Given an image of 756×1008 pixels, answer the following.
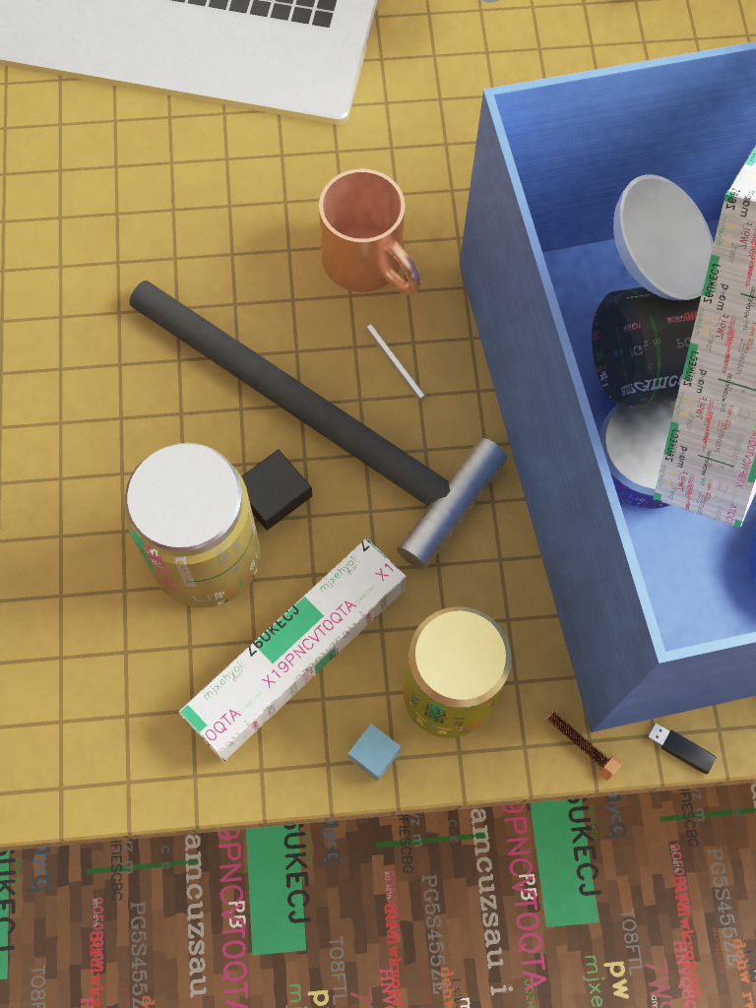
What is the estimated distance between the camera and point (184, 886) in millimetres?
1605

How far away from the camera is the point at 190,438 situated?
977 mm

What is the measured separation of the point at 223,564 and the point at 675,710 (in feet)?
1.110

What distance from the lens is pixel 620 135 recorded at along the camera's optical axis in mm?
904

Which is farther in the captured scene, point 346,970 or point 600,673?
point 346,970

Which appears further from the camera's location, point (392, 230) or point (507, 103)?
point (392, 230)

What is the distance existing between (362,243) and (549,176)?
15.0 centimetres

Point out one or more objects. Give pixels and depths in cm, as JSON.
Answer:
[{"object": "jar", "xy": [193, 524], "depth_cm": 81.3}, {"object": "bolt", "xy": [587, 747], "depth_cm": 88.5}]

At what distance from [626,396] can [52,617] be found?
456mm

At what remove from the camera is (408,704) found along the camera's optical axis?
0.881m

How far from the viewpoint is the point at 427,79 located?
1.101m

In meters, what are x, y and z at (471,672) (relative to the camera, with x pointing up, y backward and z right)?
(-0.108, -0.791, 0.059)

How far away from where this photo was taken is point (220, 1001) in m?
1.558

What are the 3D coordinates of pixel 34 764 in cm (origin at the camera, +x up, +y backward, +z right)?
(-18.6, -88.8, -24.5)

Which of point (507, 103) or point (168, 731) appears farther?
point (168, 731)

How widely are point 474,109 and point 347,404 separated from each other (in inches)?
12.02

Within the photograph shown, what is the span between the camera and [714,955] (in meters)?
1.584

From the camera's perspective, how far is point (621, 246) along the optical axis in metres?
0.862
